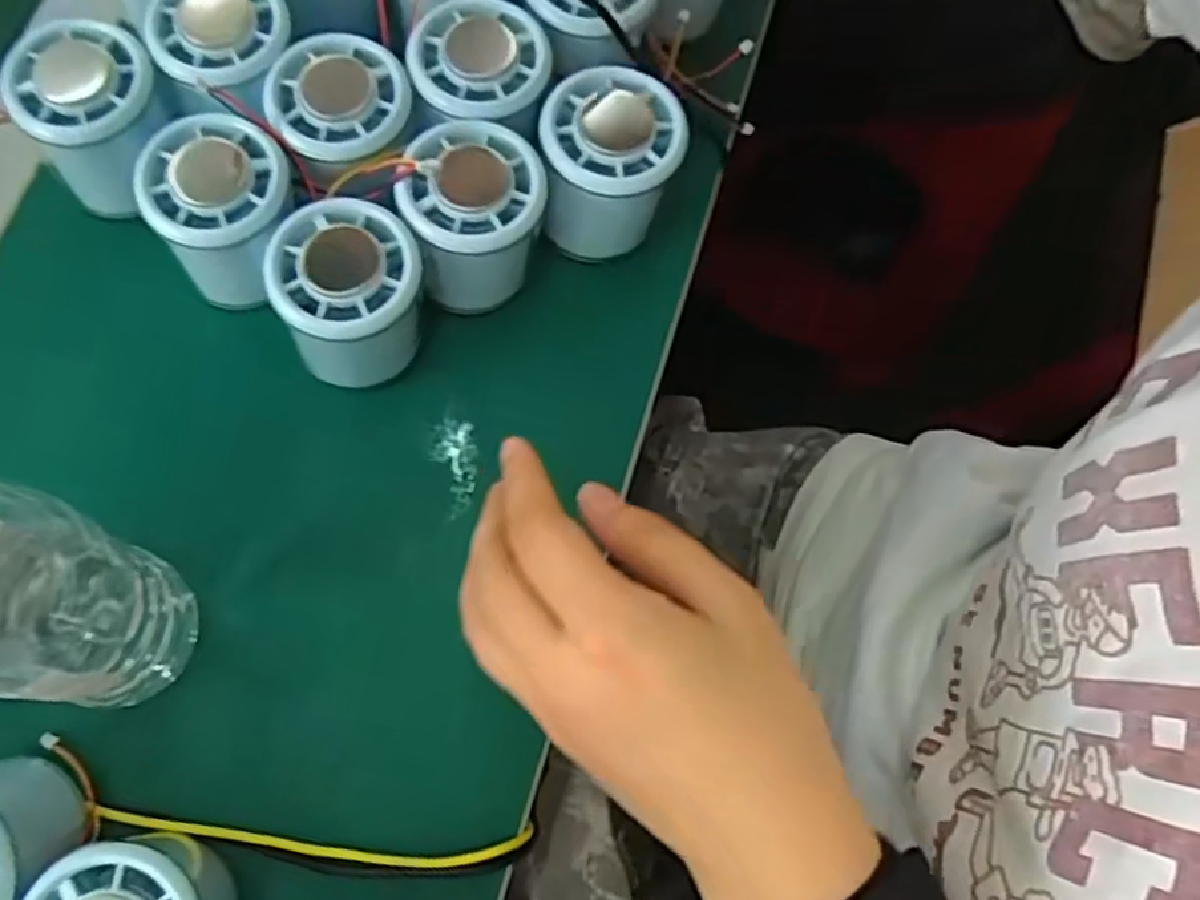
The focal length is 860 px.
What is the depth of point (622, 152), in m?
0.333
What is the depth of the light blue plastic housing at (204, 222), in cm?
35.8
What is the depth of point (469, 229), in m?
0.324
